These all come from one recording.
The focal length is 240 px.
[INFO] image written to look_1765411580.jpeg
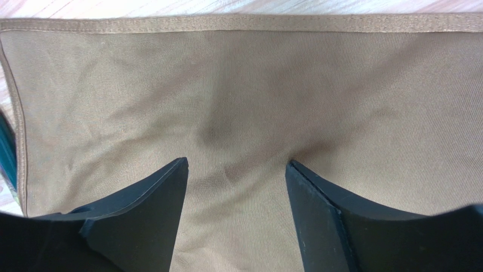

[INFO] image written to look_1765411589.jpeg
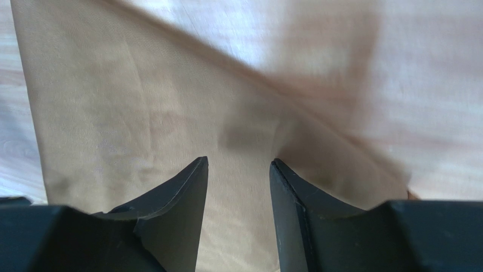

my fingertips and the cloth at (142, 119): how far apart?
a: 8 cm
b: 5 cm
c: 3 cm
a
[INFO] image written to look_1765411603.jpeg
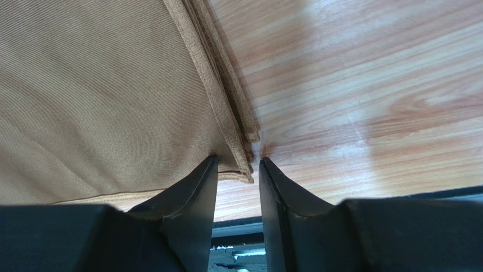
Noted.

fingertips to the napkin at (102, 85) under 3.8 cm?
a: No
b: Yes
a
